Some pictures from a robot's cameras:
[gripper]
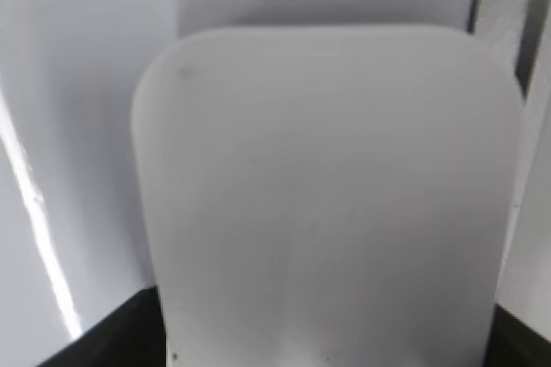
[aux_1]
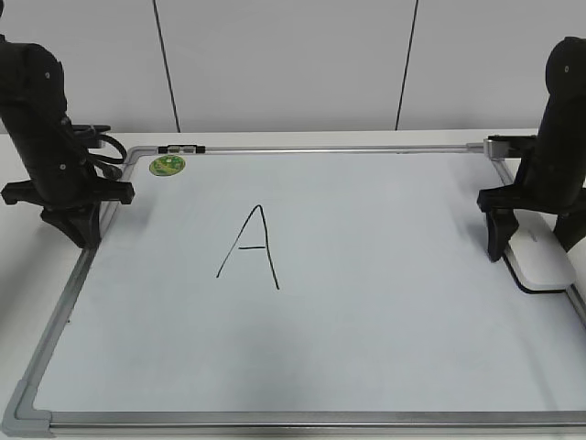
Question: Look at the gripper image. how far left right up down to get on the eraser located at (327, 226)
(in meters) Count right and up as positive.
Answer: 0.004, 0.036

